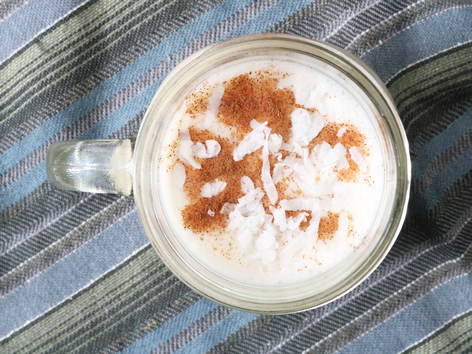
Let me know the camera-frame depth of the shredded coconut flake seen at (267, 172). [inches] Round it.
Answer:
about 8 inches
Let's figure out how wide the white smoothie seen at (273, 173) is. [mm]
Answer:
about 60 millimeters
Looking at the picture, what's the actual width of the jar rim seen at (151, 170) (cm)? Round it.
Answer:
about 8 centimeters
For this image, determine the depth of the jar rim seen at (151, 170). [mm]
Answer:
about 224 millimeters
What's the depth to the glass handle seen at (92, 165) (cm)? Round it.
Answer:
about 23 centimeters
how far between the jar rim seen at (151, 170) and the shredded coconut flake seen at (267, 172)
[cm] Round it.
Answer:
about 3 centimeters
